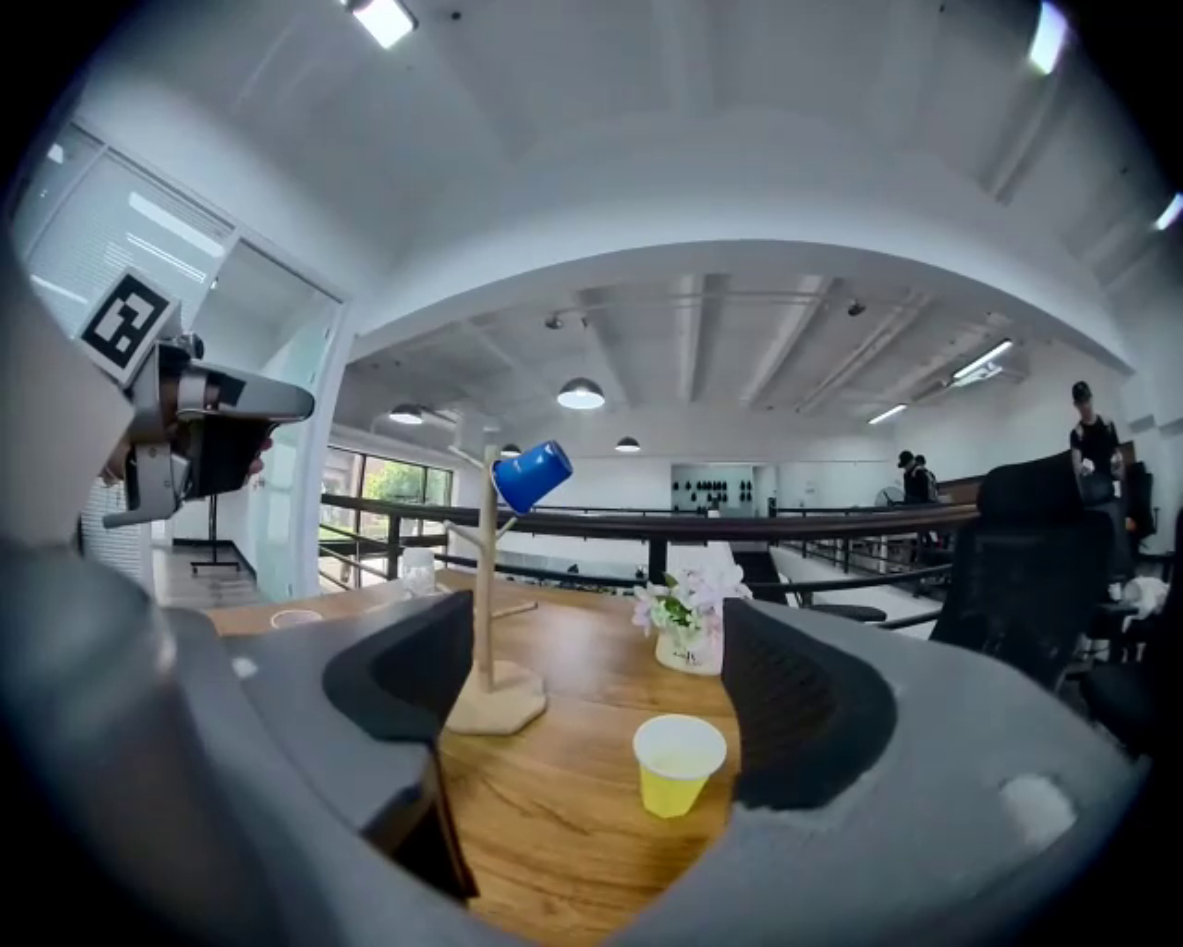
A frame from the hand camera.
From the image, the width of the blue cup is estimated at 53 millimetres.
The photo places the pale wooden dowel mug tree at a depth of 286 millimetres.
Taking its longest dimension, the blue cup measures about 81 millimetres.
